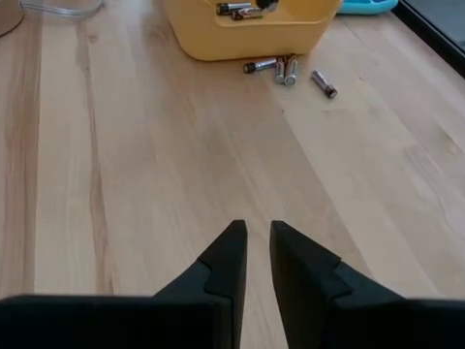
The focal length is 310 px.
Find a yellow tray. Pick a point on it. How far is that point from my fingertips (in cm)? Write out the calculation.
Where the fingertips would meet: at (258, 230), depth ~ 10.9 cm
Yellow tray: at (215, 38), depth ~ 32.0 cm
Forward = object depth - fingertip depth = 32.0 - 10.9 = 21.1 cm
Right of the fingertips ~ -2.4 cm
Down from the fingertips ~ -16.0 cm
Straight-line distance = sqrt(forward**2 + right**2 + down**2) = sqrt(21.1**2 + (-2.4)**2 + (-16.0)**2) = 26.6 cm
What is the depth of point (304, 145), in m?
0.297
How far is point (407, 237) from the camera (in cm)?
25.5
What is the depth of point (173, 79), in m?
0.321
